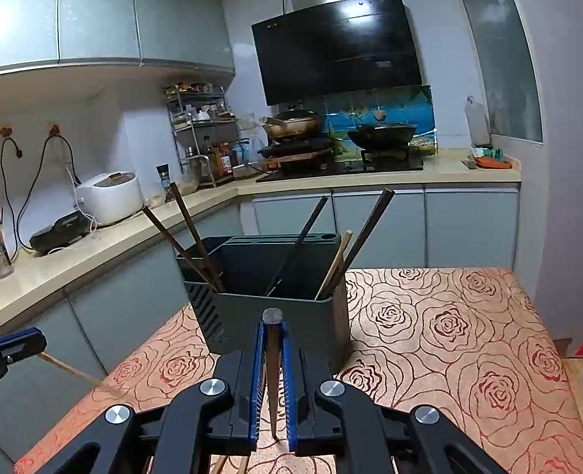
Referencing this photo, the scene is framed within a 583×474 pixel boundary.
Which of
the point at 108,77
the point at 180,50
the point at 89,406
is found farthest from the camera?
the point at 180,50

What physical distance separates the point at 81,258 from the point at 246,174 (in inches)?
41.11

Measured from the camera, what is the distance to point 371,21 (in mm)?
1211

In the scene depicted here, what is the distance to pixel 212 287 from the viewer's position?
37.7 cm

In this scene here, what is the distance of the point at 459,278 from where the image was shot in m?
0.507

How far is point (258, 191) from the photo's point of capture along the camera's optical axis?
51.50 inches

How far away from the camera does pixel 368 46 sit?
1272mm

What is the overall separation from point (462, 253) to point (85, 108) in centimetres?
188.8

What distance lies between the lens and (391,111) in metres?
1.467

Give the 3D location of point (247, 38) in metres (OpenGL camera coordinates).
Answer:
(-0.250, 1.246, -1.583)

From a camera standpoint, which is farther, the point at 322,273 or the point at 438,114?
the point at 438,114

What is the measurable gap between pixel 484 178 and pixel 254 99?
1.373m

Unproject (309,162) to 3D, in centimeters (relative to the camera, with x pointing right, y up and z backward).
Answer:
(8.7, 34.8, -139.5)

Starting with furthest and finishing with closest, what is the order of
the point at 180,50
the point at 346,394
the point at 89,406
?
1. the point at 180,50
2. the point at 89,406
3. the point at 346,394

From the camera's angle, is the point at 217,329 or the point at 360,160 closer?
the point at 217,329

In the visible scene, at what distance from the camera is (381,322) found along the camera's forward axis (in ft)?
1.434

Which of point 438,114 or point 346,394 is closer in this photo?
point 346,394

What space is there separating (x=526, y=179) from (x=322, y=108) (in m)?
1.144

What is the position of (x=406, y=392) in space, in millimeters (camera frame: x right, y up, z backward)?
(136, -177, -299)

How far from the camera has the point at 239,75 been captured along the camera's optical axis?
5.578ft

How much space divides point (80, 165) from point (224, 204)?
0.795 meters

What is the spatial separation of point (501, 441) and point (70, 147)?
174.8cm

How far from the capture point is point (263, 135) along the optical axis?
1789mm
